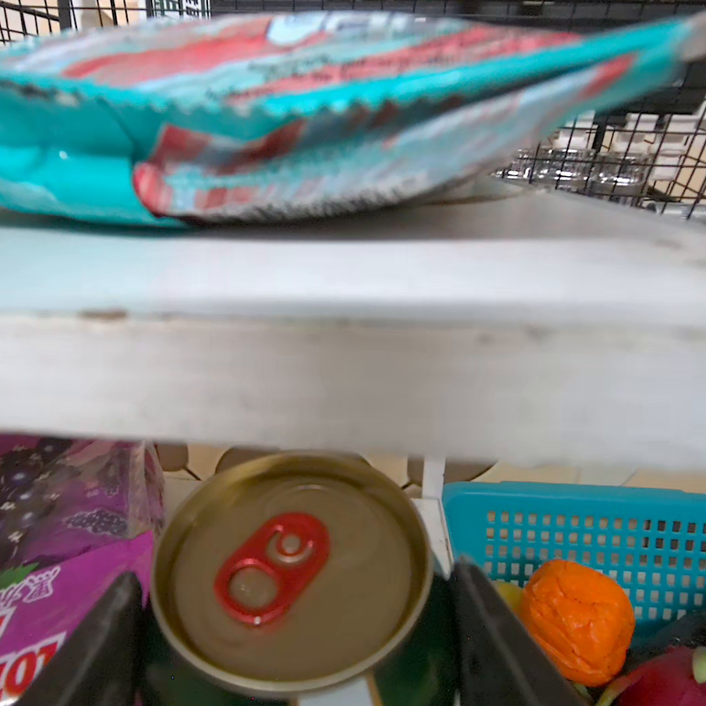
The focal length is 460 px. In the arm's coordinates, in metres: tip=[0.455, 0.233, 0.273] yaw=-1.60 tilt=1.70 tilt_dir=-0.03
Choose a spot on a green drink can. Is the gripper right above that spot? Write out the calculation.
Green drink can: at (292, 576)
Going straight down, the gripper lands at: (289, 597)
Offset right in the image ~ 0.001 m
Offset up in the image ~ -0.008 m (measured parallel to the ground, though from here the point appears above the landing spot)
Image right, in the arm's axes = (cos(yaw), sin(yaw)) = (cos(-1.60), sin(-1.60)) = (-0.029, -1.000)
Image up, in the arm's axes = (-sin(yaw), cos(yaw)) = (1.000, -0.029)
Move = offset right * image right + offset up * image up = 0.001 * (-0.029, -1.000) + (-0.008) * (1.000, -0.029) = (-0.008, -0.001) m
Target = tip + move = (0.455, 0.233) + (-0.008, -0.001) = (0.447, 0.232) m
Length of the move = sqrt((-0.008)**2 + (-0.001)**2) = 0.008 m
Lined up (within 0.02 m)? 0.008 < 0.02, so yes
